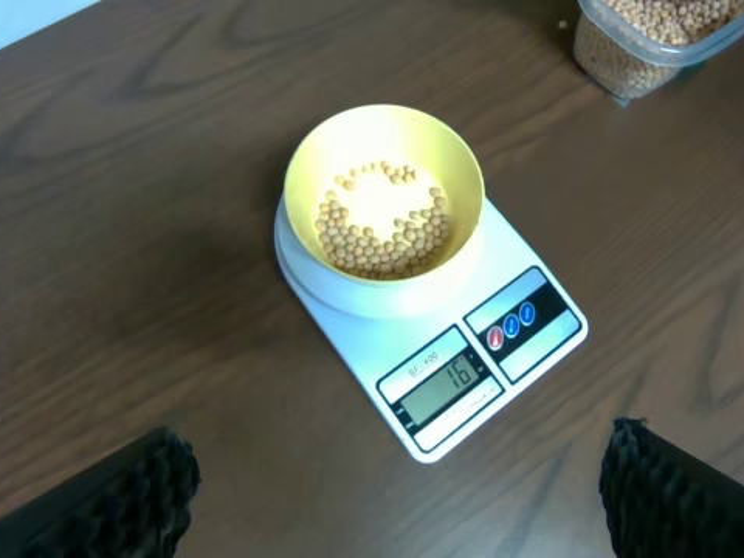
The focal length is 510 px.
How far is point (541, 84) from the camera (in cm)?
43.9
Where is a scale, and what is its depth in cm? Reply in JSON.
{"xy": [445, 363], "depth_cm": 33.2}
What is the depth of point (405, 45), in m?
0.45
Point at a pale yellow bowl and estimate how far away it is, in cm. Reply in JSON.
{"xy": [375, 132], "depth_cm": 33.2}
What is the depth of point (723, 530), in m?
0.07
